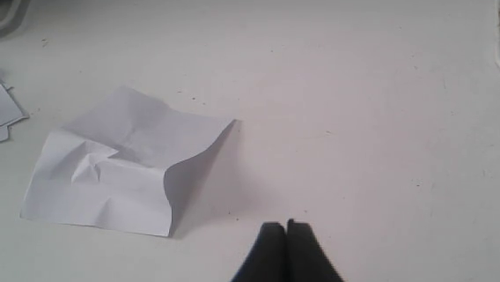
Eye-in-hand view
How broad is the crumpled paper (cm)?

Maybe 10.6 centimeters.

